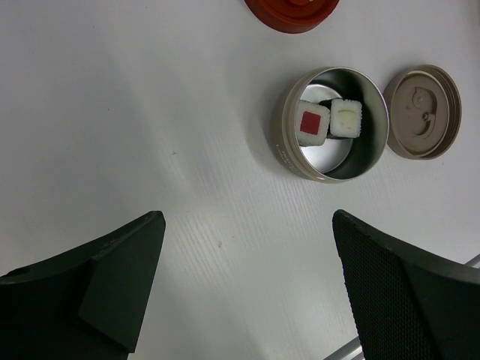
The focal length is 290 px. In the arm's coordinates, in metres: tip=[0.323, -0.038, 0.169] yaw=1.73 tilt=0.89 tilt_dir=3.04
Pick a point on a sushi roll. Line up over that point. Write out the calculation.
Sushi roll: pixel (312, 116)
Where the gripper would land: (202, 196)
Gap right in the image ≈ 0.106 m
Gap up in the image ≈ 0.079 m
Image right, in the arm's axes = (cos(yaw), sin(yaw)) = (cos(1.73), sin(1.73)) = (-0.159, 0.987)
Image up, in the arm's axes = (-sin(yaw), cos(yaw)) = (-0.987, -0.159)
Move = gap right · image right + gap up · image up = 0.106 · (-0.159, 0.987) + 0.079 · (-0.987, -0.159) = (-0.095, 0.092) m
New position = tip + move = (0.323, -0.038) + (-0.095, 0.092) = (0.228, 0.054) m
Length of the move = √((-0.095)² + 0.092²) = 0.132 m
Already lined up (within 0.02 m)? 0.132 ≥ 0.02, so no
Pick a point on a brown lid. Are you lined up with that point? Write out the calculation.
Brown lid: pixel (422, 97)
Where the gripper would land: (202, 196)
Gap right in the image ≈ 0.282 m
Gap up in the image ≈ 0.120 m
Image right, in the arm's axes = (cos(yaw), sin(yaw)) = (cos(1.73), sin(1.73)) = (-0.159, 0.987)
Image up, in the arm's axes = (-sin(yaw), cos(yaw)) = (-0.987, -0.159)
Move = gap right · image right + gap up · image up = 0.282 · (-0.159, 0.987) + 0.120 · (-0.987, -0.159) = (-0.163, 0.259) m
New position = tip + move = (0.323, -0.038) + (-0.163, 0.259) = (0.160, 0.221) m
Length of the move = √((-0.163)² + 0.259²) = 0.306 m
Lined up (within 0.02 m)? 0.306 ≥ 0.02, so no
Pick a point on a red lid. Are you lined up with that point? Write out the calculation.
Red lid: pixel (292, 16)
Where the gripper would land: (202, 196)
Gap right in the image ≈ 0.091 m
Gap up in the image ≈ 0.183 m
Image right, in the arm's axes = (cos(yaw), sin(yaw)) = (cos(1.73), sin(1.73)) = (-0.159, 0.987)
Image up, in the arm's axes = (-sin(yaw), cos(yaw)) = (-0.987, -0.159)
Move = gap right · image right + gap up · image up = 0.091 · (-0.159, 0.987) + 0.183 · (-0.987, -0.159) = (-0.195, 0.061) m
New position = tip + move = (0.323, -0.038) + (-0.195, 0.061) = (0.128, 0.023) m
Length of the move = √((-0.195)² + 0.061²) = 0.204 m
Lined up (within 0.02 m)? 0.204 ≥ 0.02, so no
